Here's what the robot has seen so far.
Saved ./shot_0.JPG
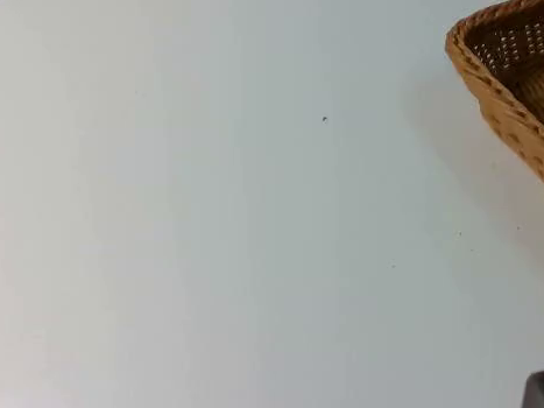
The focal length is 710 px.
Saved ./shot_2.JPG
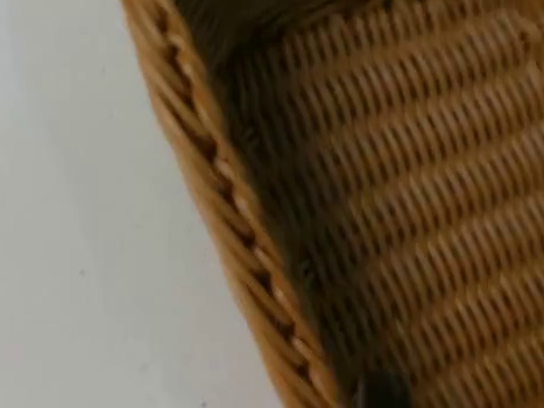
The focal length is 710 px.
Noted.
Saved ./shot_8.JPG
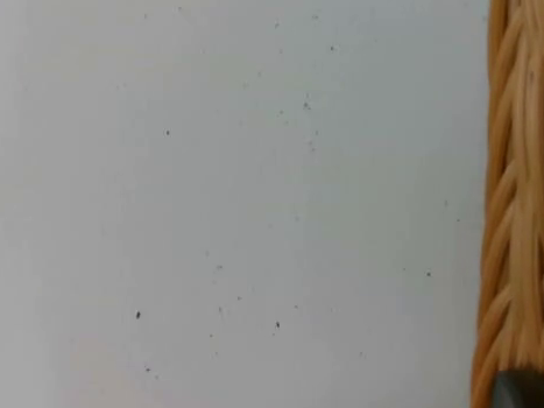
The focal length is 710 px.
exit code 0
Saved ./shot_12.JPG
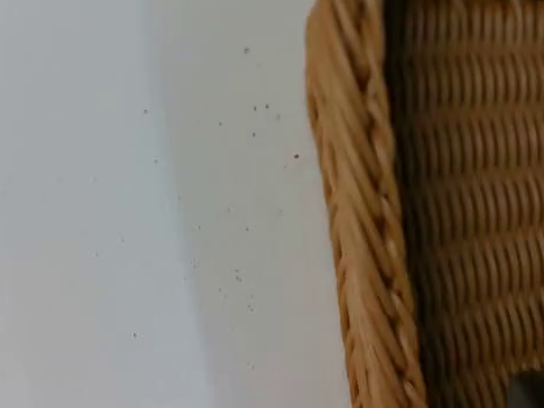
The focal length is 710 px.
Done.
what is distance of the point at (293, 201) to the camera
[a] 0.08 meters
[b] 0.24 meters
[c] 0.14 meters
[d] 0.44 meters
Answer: [b] 0.24 meters
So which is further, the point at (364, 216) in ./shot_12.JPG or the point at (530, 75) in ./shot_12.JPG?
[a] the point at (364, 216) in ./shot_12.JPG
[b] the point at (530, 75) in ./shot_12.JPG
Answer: [b] the point at (530, 75) in ./shot_12.JPG
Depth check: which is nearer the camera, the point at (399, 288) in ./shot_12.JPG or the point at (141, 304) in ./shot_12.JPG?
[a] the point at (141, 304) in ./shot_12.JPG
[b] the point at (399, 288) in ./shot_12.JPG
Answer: [b] the point at (399, 288) in ./shot_12.JPG
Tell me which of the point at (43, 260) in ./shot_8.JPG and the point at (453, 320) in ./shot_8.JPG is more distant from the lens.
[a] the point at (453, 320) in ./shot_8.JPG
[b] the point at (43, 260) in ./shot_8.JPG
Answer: [a] the point at (453, 320) in ./shot_8.JPG
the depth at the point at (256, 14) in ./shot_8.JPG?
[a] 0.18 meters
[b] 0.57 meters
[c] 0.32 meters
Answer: [a] 0.18 meters
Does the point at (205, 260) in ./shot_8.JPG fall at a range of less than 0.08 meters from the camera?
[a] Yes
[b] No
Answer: [b] No
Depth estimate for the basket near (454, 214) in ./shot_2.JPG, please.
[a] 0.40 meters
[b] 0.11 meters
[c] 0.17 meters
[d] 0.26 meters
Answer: [d] 0.26 meters
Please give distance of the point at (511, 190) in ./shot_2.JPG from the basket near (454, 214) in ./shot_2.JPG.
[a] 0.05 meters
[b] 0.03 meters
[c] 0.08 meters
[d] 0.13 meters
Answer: [b] 0.03 meters
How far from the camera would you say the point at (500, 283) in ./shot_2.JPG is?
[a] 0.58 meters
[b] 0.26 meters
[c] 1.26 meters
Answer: [b] 0.26 meters
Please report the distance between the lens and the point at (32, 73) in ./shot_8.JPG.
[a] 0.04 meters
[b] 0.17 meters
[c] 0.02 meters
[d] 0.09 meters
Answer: [b] 0.17 meters
